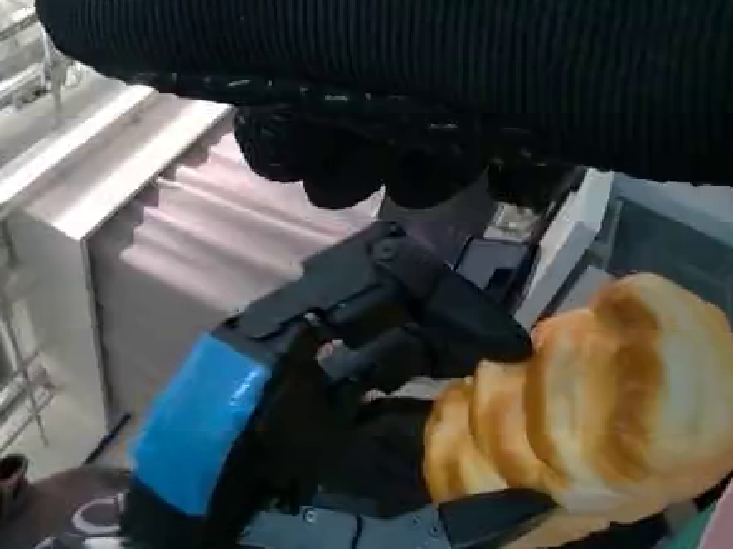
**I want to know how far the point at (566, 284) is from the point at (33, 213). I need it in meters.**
Straight line: 2.7 m.

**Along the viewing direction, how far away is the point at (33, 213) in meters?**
The camera is 3.2 m from the point at (33, 213).

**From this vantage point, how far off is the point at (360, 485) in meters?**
Its depth is about 1.3 m.

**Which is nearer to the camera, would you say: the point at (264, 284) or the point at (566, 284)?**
The point at (566, 284).

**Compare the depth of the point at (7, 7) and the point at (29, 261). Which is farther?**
I think the point at (29, 261).

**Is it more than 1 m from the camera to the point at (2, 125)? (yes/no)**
yes

